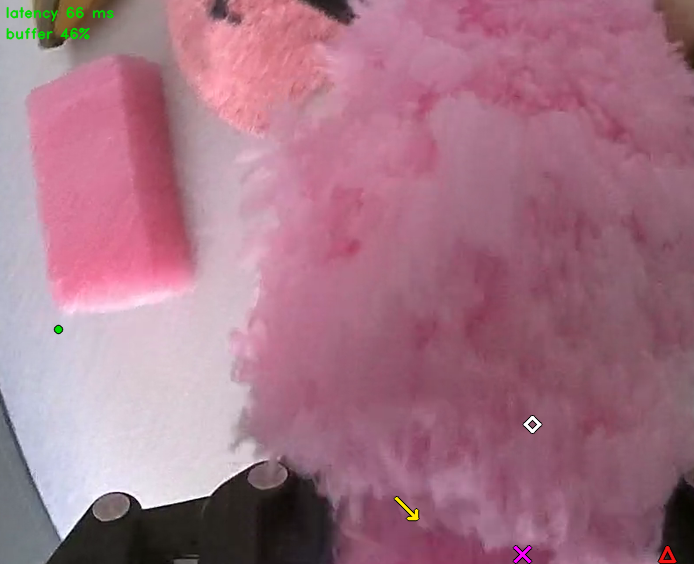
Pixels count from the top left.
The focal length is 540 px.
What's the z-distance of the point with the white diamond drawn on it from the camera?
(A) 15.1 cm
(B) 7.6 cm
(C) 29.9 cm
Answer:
B
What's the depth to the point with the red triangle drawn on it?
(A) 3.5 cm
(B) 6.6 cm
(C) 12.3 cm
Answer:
B
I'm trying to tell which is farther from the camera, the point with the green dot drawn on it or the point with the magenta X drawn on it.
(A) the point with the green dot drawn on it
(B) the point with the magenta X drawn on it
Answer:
A
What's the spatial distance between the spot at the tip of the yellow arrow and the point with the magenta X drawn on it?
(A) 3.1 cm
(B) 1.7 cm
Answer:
B
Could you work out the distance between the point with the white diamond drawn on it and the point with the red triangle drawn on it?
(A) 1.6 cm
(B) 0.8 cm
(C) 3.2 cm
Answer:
C
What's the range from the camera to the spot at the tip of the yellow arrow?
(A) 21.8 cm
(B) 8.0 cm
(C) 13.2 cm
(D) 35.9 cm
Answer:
B
